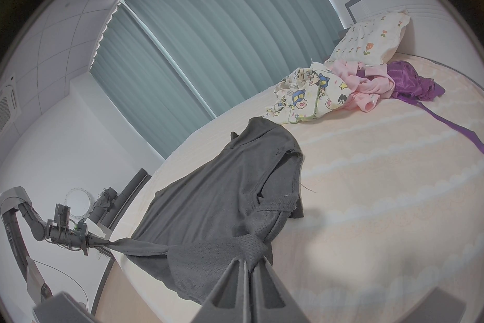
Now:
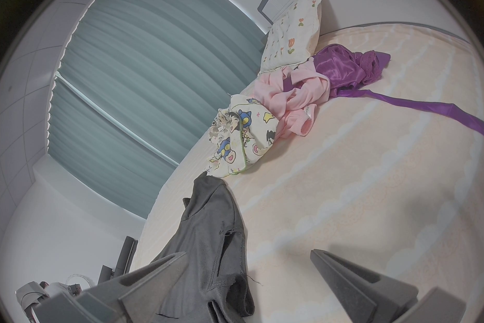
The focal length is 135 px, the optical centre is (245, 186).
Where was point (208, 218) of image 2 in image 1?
[260, 147]
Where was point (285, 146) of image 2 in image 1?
[348, 114]
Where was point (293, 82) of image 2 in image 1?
[366, 74]
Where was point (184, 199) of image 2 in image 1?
[232, 133]
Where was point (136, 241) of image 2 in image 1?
[149, 175]
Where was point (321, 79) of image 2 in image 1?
[389, 80]
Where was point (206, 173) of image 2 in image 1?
[262, 117]
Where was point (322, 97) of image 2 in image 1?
[386, 93]
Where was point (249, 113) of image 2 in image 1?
[327, 78]
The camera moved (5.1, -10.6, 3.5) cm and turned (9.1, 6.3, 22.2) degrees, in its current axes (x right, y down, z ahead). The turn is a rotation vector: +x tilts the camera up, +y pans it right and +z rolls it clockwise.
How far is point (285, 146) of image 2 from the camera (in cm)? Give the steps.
Match in image 1: (348, 114)
Lens distortion: too large to triangulate
Depth ≈ 22.2 cm
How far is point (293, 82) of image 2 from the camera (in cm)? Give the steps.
Match in image 1: (366, 74)
Lens distortion: too large to triangulate
Depth ≈ 23.8 cm
